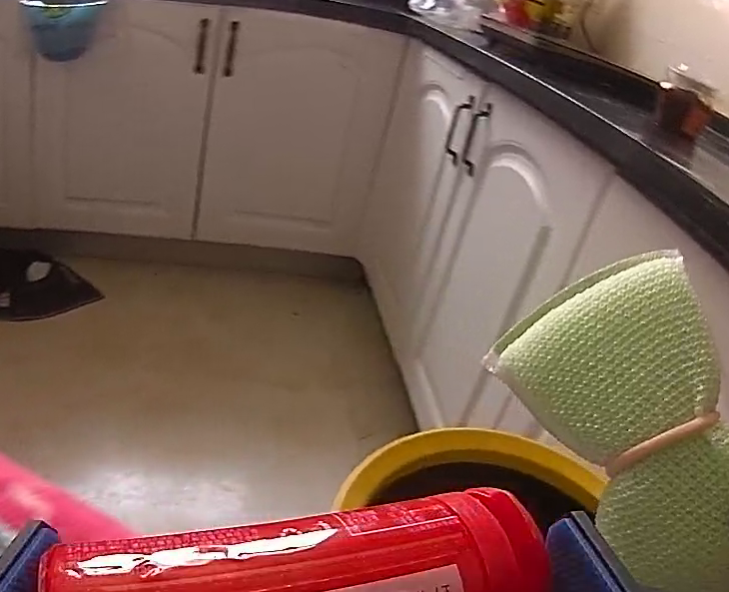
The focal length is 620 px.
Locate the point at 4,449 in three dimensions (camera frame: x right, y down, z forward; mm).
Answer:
(-624, 258, 916)

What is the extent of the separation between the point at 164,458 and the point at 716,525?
991 mm

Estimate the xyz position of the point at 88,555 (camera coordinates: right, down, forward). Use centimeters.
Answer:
(-4.3, 4.1, 8.4)

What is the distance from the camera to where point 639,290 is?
211 millimetres

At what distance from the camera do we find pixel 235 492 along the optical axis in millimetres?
992

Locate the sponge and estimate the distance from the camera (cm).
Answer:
[626,428], 19.1 cm

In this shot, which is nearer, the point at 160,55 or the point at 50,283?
the point at 160,55

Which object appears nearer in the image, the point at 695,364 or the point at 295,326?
the point at 695,364

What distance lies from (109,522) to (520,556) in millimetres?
246

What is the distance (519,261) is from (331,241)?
0.799 metres

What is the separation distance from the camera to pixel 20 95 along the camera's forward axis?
1.181 meters

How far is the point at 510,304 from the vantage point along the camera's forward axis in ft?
2.717

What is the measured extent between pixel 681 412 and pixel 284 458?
976 millimetres

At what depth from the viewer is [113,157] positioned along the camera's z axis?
132.0cm

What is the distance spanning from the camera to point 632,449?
0.611 feet

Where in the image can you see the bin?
(427,449)

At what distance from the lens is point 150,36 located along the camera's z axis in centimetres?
118.8

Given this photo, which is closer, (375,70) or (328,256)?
(375,70)

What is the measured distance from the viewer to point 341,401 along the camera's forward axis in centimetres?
125.9
